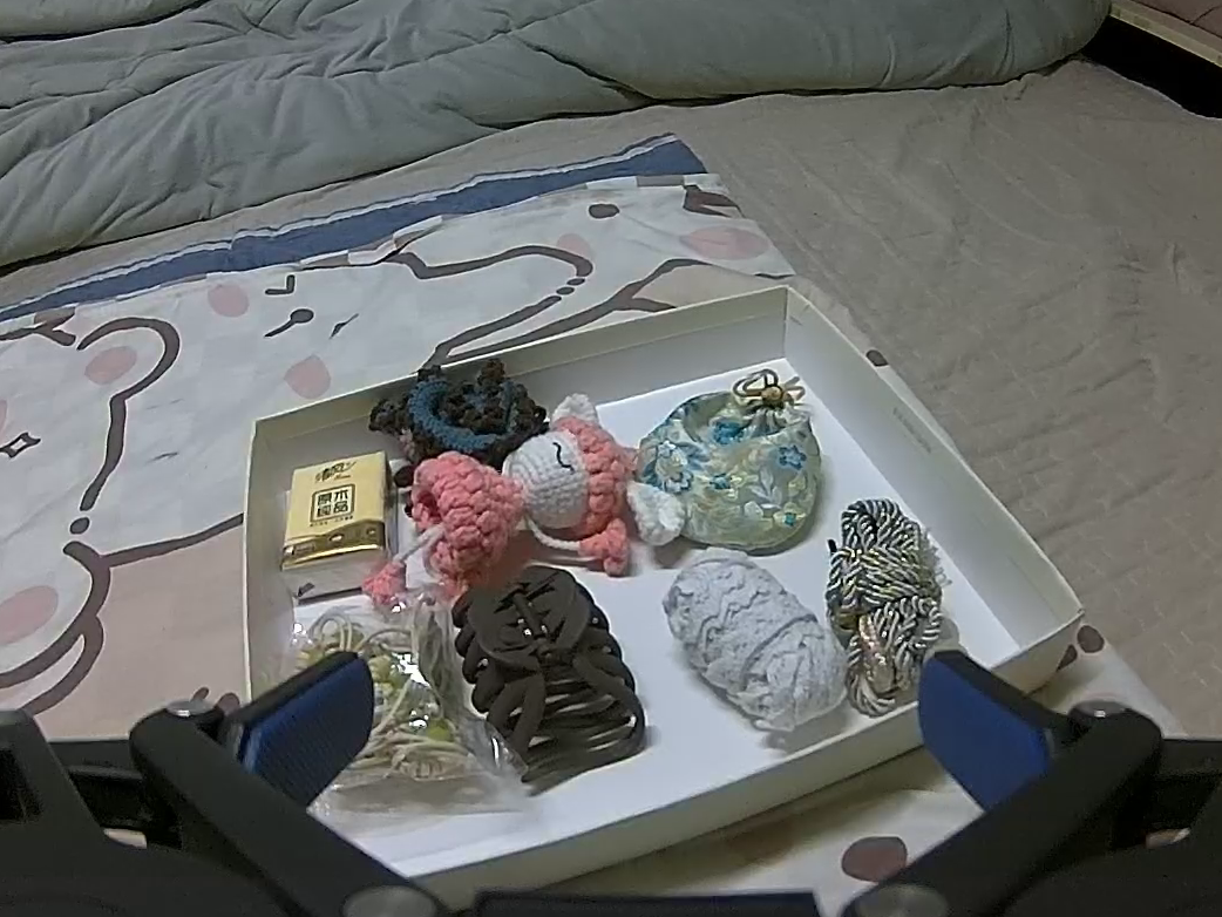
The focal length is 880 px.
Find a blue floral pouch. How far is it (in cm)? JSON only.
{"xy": [741, 457], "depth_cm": 41.6}
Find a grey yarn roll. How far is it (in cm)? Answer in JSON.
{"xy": [748, 637], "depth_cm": 32.3}
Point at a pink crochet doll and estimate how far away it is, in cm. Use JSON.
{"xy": [565, 483], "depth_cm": 38.8}
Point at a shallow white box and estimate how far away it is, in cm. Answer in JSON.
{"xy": [722, 790], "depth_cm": 27.1}
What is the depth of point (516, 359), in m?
0.47
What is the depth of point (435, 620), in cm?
35.1
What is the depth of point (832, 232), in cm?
67.0
